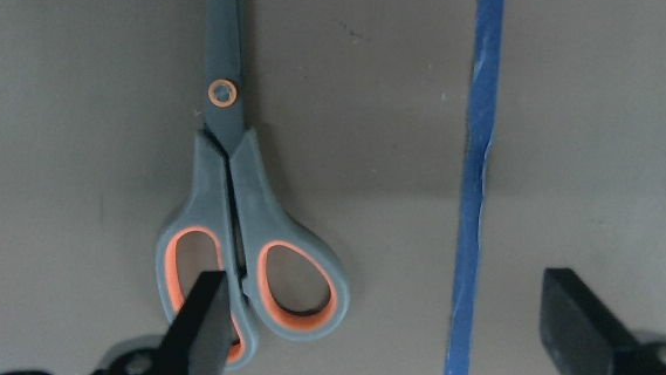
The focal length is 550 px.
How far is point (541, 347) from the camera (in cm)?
23.9
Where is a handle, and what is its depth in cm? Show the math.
Position in the image: (268, 227)
Edges: (234, 190), (328, 332)
Size in pixels = sqrt((328 - 234)**2 + (332 - 190)**2) = 170 px
Physical size ~ 7.3 cm
Distance = focal length * physical size / size in pixels = 550 * 7.3 / 170 = 23.6 cm
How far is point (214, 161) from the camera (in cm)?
21.5
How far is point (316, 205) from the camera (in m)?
0.226
